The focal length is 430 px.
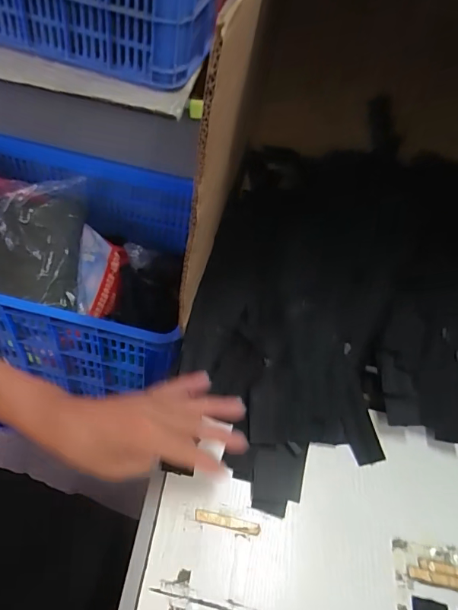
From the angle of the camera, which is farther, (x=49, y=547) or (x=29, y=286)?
(x=29, y=286)

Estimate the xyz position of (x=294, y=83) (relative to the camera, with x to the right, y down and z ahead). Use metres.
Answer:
(0.090, -0.321, 0.712)

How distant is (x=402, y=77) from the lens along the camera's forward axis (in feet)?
2.36

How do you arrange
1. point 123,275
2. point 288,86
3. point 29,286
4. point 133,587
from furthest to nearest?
point 123,275, point 29,286, point 288,86, point 133,587

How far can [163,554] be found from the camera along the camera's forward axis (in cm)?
34.2

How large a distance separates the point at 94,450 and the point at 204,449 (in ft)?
0.31

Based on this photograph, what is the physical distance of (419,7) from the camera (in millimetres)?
592

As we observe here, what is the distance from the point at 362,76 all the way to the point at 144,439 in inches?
24.58

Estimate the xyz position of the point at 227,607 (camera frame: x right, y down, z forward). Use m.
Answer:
(0.000, 0.248, 0.325)

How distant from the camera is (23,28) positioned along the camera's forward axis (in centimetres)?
79.9

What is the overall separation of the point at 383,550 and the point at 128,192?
0.79 m

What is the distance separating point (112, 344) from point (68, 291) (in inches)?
7.82

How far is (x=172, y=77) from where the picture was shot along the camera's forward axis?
81.4 centimetres

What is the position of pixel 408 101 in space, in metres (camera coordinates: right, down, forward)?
(0.274, -0.308, 0.767)

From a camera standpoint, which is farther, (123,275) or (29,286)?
(123,275)

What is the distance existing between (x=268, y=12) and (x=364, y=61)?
18.5cm

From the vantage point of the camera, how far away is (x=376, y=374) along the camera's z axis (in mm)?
478

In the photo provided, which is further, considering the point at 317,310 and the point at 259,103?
the point at 259,103

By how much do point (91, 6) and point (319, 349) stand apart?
0.66 m

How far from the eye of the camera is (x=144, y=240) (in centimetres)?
101.3

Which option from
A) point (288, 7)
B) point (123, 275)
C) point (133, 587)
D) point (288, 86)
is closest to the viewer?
point (133, 587)

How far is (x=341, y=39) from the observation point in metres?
0.63

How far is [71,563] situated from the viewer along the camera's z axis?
430mm
